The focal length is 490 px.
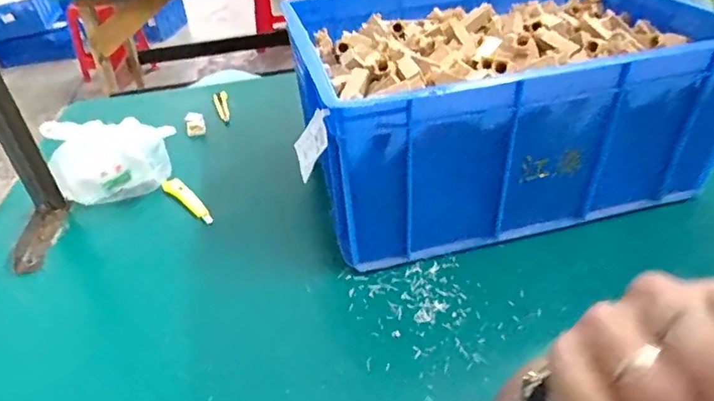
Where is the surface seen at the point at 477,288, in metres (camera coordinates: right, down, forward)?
(0.140, 0.101, 0.572)

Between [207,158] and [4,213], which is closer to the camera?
[4,213]

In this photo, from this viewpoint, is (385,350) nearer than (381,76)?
Yes

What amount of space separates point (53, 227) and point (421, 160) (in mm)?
534

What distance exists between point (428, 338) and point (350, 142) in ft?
0.729

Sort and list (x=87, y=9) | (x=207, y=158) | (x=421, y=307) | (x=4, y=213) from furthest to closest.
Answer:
(x=87, y=9)
(x=207, y=158)
(x=4, y=213)
(x=421, y=307)

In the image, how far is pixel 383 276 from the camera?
0.598 metres

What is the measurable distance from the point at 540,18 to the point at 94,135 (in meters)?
0.660

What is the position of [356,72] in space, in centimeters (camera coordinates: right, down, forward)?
(0.0, -15.8, 60.6)

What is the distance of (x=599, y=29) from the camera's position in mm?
678

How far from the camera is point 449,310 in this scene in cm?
55.1

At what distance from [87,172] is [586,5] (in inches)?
30.08

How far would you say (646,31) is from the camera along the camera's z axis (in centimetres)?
64.1

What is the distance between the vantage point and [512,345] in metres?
0.514

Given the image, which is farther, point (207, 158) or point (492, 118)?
point (207, 158)

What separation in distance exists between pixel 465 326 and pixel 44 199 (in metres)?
0.607

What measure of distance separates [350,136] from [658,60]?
1.093ft

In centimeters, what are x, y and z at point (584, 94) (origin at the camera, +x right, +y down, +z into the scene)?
(24.1, -11.2, 51.7)

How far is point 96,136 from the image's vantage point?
721 mm

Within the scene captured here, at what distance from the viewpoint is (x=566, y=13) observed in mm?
744

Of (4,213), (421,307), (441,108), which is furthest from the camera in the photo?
(4,213)

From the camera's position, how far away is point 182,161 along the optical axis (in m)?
0.883

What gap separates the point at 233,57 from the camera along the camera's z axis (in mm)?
2656
